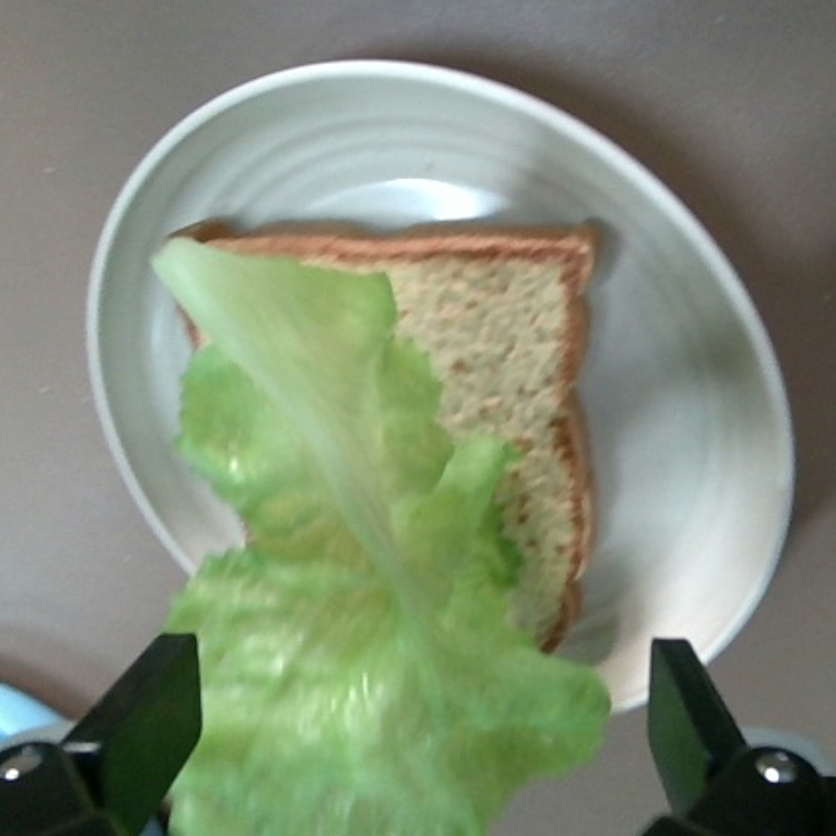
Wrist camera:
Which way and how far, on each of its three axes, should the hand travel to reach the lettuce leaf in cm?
0.8 centimeters left, 0.2 centimeters down, 1.8 centimeters back

